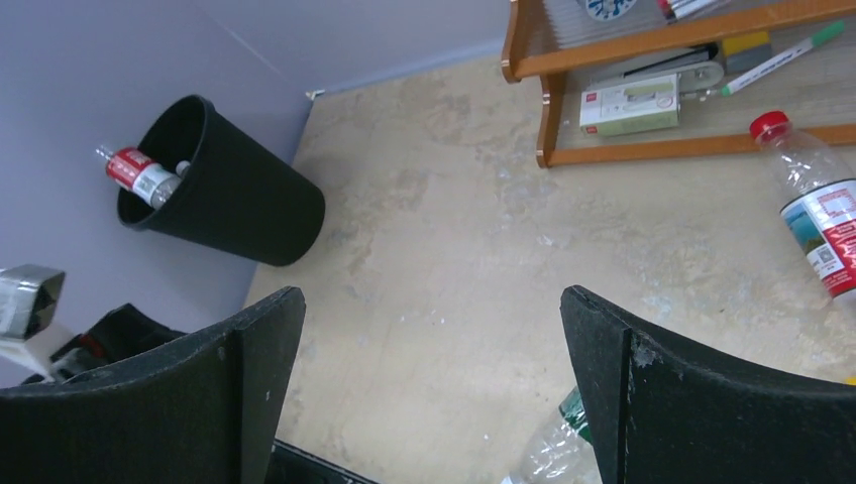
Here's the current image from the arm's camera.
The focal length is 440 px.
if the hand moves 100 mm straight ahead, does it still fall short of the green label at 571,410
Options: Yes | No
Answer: No
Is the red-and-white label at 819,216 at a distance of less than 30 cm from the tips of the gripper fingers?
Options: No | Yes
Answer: No
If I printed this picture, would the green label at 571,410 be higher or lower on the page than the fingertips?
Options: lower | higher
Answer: lower
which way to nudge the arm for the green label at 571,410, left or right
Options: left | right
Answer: right
